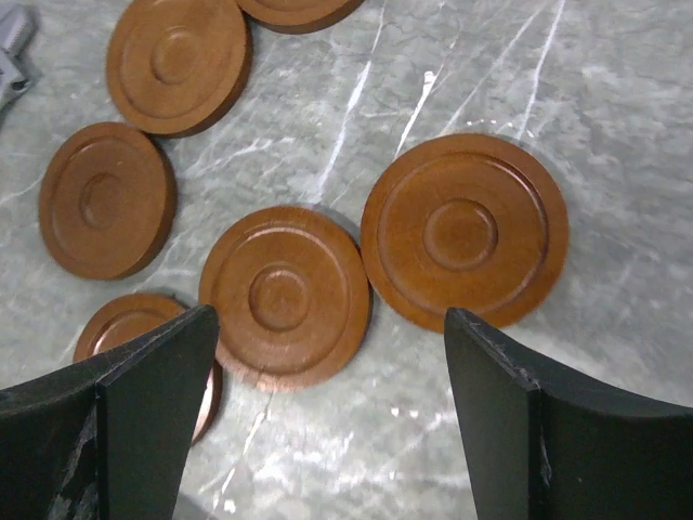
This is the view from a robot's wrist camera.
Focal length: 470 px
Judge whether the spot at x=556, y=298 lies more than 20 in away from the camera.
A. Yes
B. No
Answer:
B.
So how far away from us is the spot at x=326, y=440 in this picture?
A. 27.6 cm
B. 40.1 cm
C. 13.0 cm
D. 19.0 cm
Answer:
A.
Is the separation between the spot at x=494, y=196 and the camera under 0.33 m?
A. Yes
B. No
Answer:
A.
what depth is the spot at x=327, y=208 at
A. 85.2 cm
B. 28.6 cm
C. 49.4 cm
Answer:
B.
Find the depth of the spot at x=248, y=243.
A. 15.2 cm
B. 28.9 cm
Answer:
B.
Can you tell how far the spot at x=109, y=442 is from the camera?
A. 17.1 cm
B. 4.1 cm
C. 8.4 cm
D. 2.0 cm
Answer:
C.
